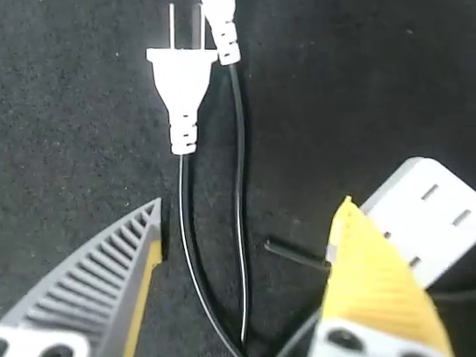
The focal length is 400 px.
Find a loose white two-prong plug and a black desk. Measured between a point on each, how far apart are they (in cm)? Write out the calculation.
Loose white two-prong plug: at (179, 83), depth ≈ 13.6 cm
Black desk: at (20, 76), depth ≈ 15.0 cm
Offset across the image ≈ 6.0 cm
Depth offset = 15.0 - 13.6 = 1.4 cm
Total distance = √(offset across the image² + depth offset²) = √(6.0² + 1.4²) = 6.2 cm
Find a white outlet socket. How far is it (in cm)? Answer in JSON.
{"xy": [428, 206], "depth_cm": 13.2}
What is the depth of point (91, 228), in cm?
15.5
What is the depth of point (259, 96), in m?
0.146
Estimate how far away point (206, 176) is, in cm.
15.0
